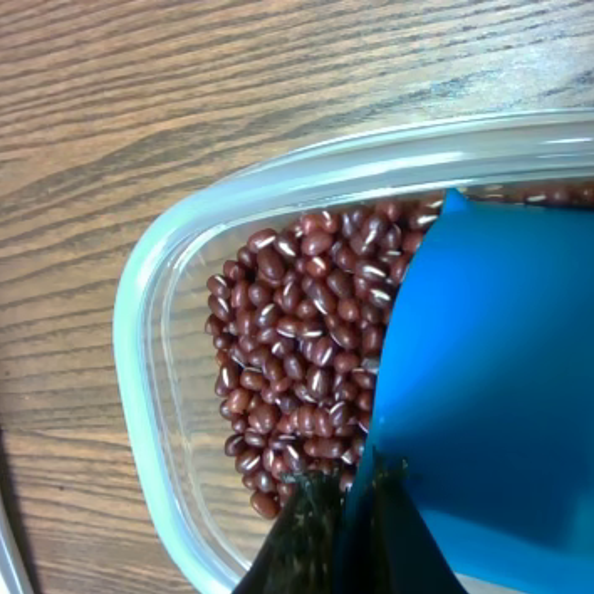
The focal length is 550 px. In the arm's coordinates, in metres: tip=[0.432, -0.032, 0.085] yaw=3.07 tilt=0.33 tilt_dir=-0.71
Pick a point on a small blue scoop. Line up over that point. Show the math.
Small blue scoop: pixel (531, 410)
Going straight down, the gripper lands at: (440, 340)
Error right in the picture ≈ 0.027 m
Error up in the picture ≈ 0.014 m, ignoring height (the point only appears below the landing spot because of the viewpoint)
Picture right, in the arm's axes = (cos(yaw), sin(yaw)) = (cos(3.07), sin(3.07)) = (-0.997, 0.072)
Picture up, in the arm's axes = (-sin(yaw), cos(yaw)) = (-0.072, -0.997)
Move = error right * picture right + error up * picture up = 0.027 * (-0.997, 0.072) + 0.014 * (-0.072, -0.997) = (-0.028, -0.012) m
New position = tip + move = (0.432, -0.032) + (-0.028, -0.012) = (0.404, -0.044) m
Distance to move = sqrt((-0.028)^2 + (-0.012)^2) = 0.030 m
Lined up already (within 0.02 m)? 0.030 >= 0.02, so no
